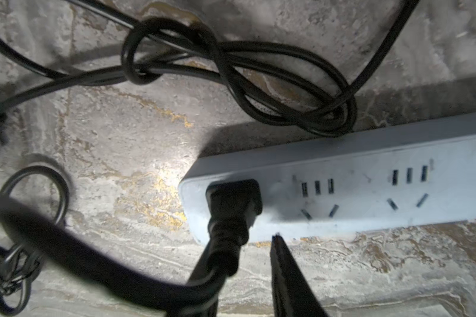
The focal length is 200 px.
Operator: Could you work out how far sideways the hand must move to line up with the black plug at (234, 204) (cm)? Just the number. Use signs: + is right.
Robot: -0.7
Operator: How far is the power strip at (404, 189) from the end of the gripper fingers (cm)? Just the number.
Robot: 8.2
Operator: Does the robot need to move its hand up or down, as its camera sees things, to point at the black plug at (234, 204)?
Robot: up
